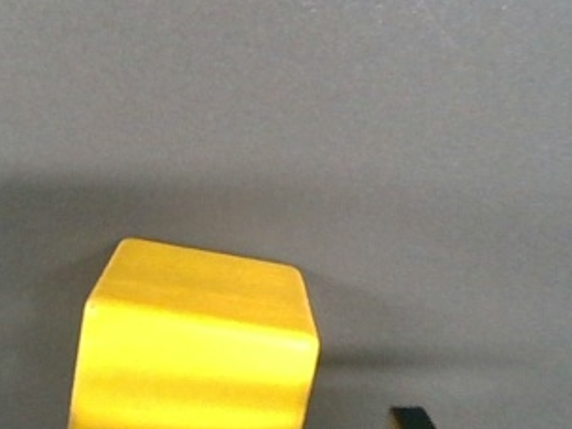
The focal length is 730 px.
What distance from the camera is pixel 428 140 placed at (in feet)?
0.651

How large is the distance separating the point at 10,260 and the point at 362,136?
0.334 ft

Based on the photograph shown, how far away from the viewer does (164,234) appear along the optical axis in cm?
19.8

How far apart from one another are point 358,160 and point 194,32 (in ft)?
0.181

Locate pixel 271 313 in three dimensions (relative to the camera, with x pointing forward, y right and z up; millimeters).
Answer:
(162, -3, -21)

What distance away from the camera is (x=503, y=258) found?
0.683 feet

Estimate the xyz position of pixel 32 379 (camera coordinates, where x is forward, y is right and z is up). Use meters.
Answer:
(0.204, -0.072, -0.047)

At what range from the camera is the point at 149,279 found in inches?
6.46

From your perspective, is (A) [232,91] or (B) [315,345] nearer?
(B) [315,345]

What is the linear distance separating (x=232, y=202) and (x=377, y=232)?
4.0 cm

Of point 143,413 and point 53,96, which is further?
point 53,96

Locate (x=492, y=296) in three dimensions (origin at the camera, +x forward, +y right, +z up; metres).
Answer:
(0.210, 0.057, -0.022)

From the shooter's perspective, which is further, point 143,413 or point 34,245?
point 34,245

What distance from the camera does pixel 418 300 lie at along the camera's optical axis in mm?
209

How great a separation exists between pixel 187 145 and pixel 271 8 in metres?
0.042

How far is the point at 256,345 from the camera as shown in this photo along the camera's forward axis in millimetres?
151

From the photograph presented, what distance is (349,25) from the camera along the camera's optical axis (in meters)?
0.190

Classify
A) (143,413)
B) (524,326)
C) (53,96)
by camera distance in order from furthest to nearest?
(524,326) > (53,96) > (143,413)

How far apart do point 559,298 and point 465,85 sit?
6.6 cm

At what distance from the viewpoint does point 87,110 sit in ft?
0.617

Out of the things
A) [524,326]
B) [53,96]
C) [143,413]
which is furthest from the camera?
[524,326]

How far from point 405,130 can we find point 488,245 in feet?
0.130

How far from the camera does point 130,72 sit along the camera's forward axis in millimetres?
187
